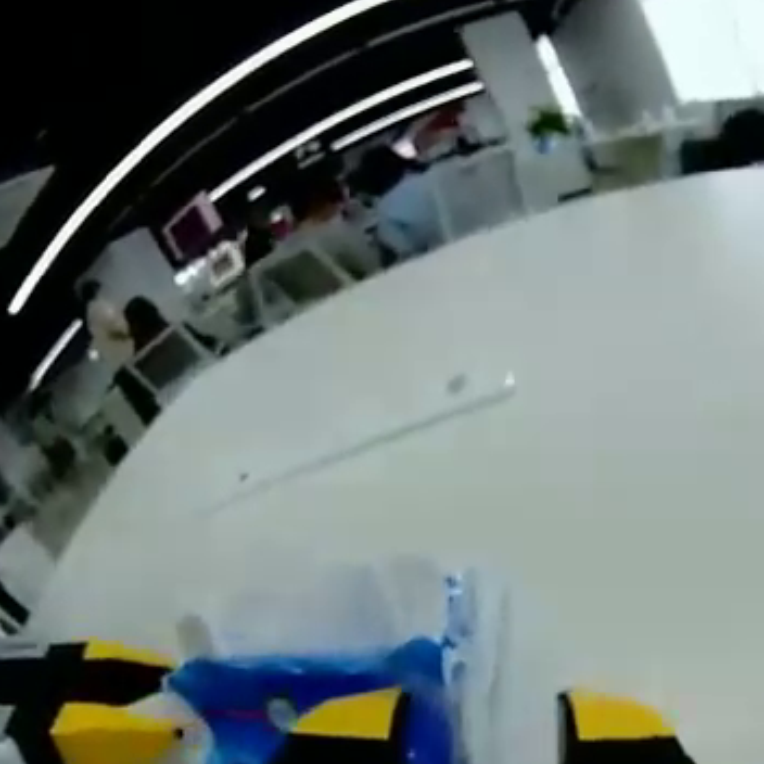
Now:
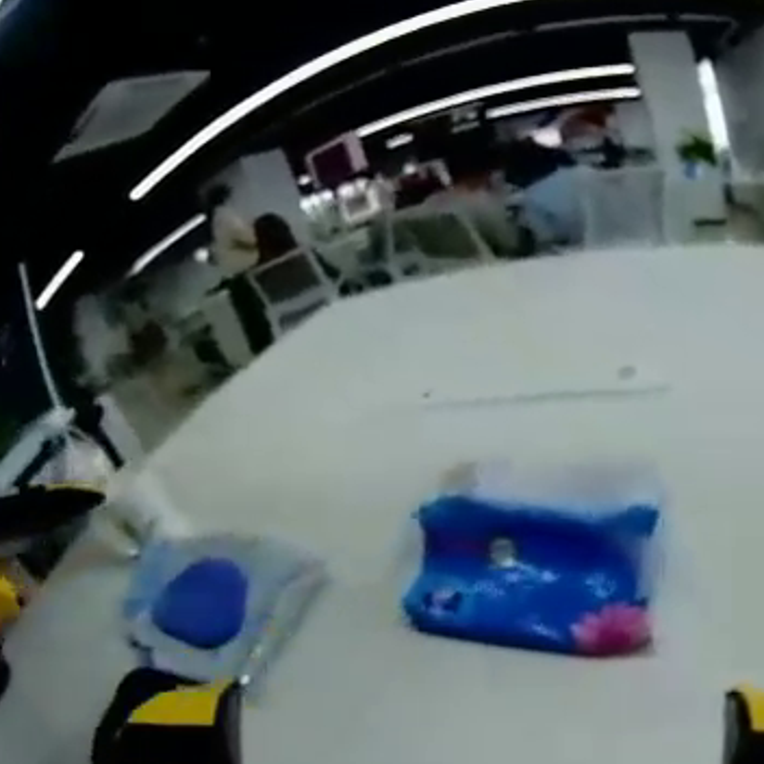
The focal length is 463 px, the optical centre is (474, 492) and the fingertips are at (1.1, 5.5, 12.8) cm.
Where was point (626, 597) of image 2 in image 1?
out of view
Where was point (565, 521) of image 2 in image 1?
[335, 672]
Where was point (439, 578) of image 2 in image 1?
[229, 754]
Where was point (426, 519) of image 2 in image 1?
[185, 691]
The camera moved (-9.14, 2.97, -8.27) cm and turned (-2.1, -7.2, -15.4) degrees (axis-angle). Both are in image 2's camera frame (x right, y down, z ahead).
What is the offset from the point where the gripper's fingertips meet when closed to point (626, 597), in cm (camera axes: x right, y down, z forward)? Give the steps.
Same point in image 1: out of view, so can't triangulate
Depth by eye ~ 21.2 cm
Right of the camera ~ 7.4 cm
Down from the camera ~ 5.1 cm
From the fingertips = (right, down, depth) - fingertips = (7.4, 5.1, 21.2) - (1.1, 5.5, 12.8) = (6.3, -0.4, 8.4) cm
Would the fingertips close on that exact spot? no
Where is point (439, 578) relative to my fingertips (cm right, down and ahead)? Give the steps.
Same point in image 1: (229, 754)
Lens distortion: too large to triangulate
Depth by eye ~ 25.5 cm
Right of the camera = (x - centre x) * depth / focal length = (439 - 474) * 25.5 / 463 = -1.9 cm
Down from the camera = (y - centre y) * depth / focal length = (578 - 492) * 25.5 / 463 = 4.7 cm
From the fingertips = (right, down, depth) - fingertips = (-1.9, 4.7, 25.5) - (1.1, 5.5, 12.8) = (-3.0, -0.8, 12.7) cm
Would the fingertips close on that exact spot? no
